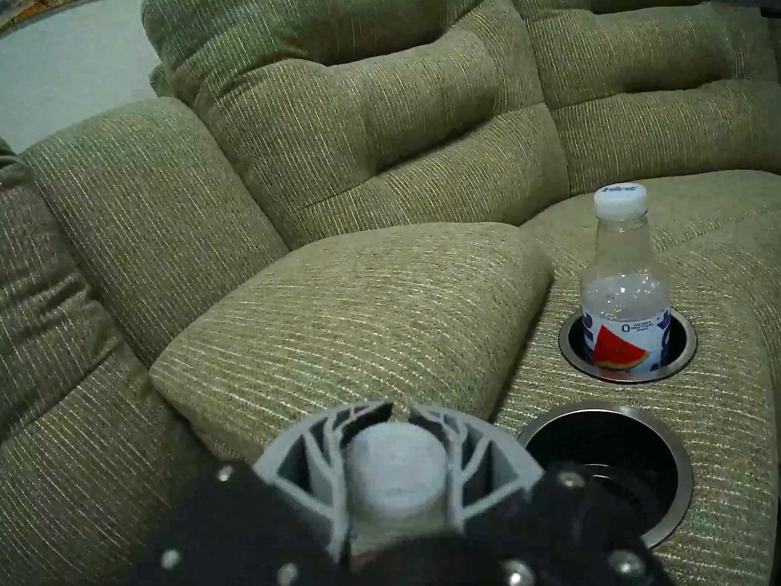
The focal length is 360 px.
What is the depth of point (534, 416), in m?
0.253
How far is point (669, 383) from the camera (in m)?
0.233
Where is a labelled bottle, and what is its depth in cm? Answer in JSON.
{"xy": [626, 286], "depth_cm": 24.5}
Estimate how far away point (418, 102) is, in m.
0.605
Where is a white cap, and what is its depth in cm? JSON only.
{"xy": [397, 464], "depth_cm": 9.3}
